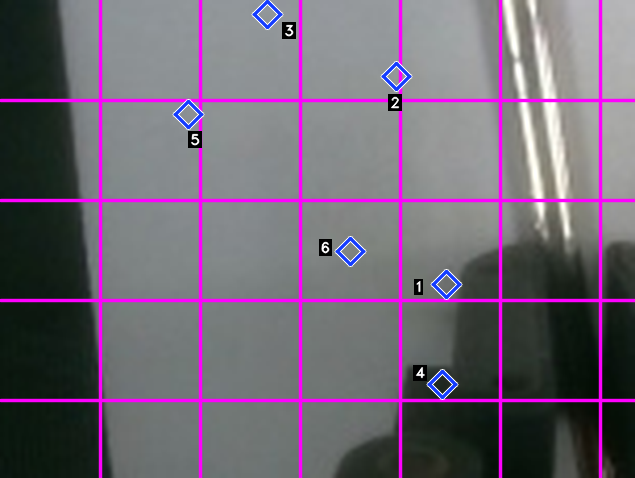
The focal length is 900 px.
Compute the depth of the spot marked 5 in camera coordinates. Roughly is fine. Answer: 110 mm
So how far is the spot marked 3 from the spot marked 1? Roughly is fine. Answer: 37 mm
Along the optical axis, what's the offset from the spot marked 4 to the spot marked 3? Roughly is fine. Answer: 27 mm
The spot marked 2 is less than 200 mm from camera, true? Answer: Yep
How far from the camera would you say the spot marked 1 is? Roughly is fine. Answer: 108 mm
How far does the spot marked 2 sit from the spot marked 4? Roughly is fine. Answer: 41 mm
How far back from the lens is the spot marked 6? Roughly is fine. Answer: 109 mm
